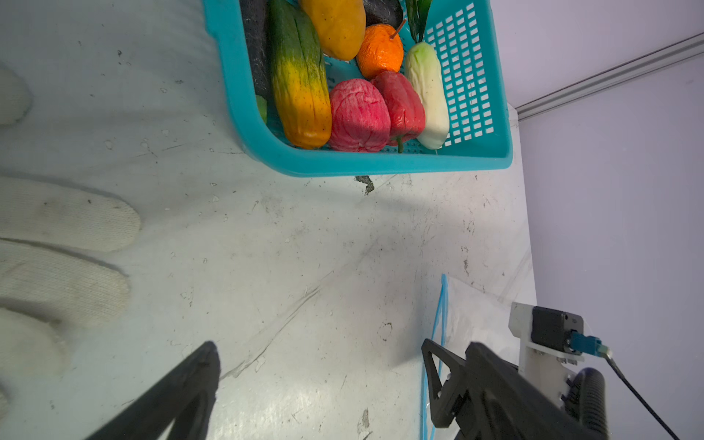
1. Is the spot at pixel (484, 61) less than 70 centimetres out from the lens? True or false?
true
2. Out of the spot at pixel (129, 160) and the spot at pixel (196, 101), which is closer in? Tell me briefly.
The spot at pixel (129, 160), it seems.
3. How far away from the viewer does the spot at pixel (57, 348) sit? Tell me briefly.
Roughly 14.0 centimetres.
